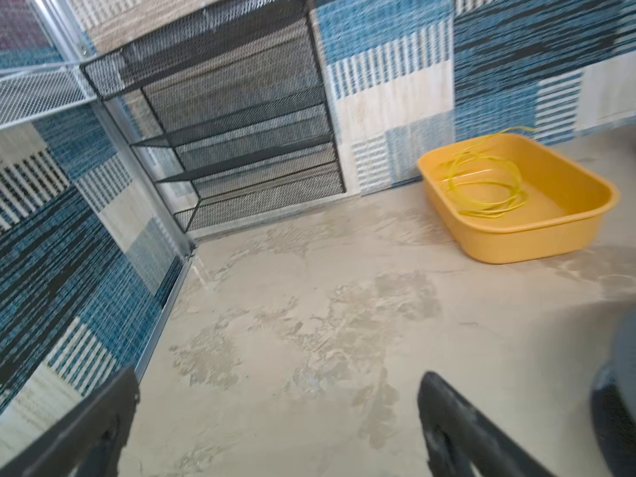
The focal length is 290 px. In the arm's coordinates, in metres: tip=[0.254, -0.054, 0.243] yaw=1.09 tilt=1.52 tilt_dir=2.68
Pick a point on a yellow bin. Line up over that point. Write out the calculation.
Yellow bin: pixel (552, 227)
Spot straight below the gripper: below the image
Offset right in the image ≈ 0.278 m
Offset up in the image ≈ 0.220 m
Image right, in the arm's axes = (cos(yaw), sin(yaw)) = (cos(1.09), sin(1.09)) = (0.462, 0.887)
Image up, in the arm's axes = (-sin(yaw), cos(yaw)) = (-0.887, 0.462)
Move = offset right × image right + offset up × image up = 0.278 × (0.462, 0.887) + 0.220 × (-0.887, 0.462) = (-0.067, 0.348) m
New position = tip + move = (0.254, -0.054) + (-0.067, 0.348) = (0.187, 0.294) m
Distance to move = √((-0.067)² + 0.348²) = 0.354 m
Lined up already (within 0.02 m)? 0.354 ≥ 0.02, so no
